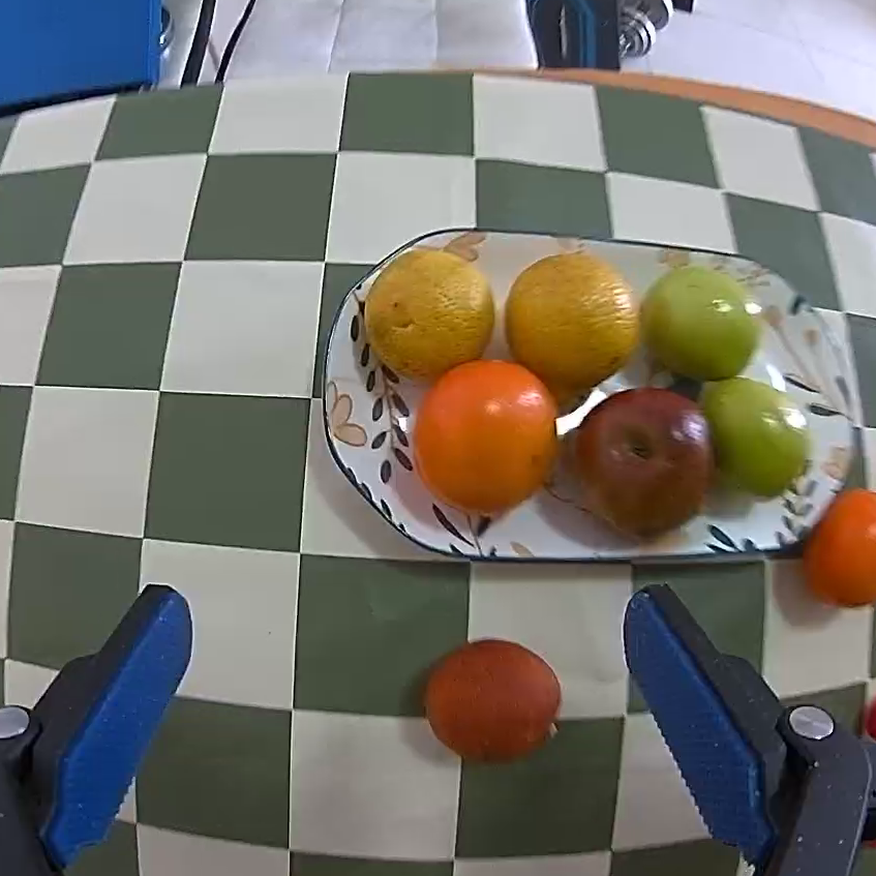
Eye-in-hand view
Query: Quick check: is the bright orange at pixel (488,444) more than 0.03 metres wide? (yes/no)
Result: Yes
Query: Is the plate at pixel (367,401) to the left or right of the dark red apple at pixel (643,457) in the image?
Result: Left
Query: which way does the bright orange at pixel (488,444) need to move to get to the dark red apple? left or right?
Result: Right
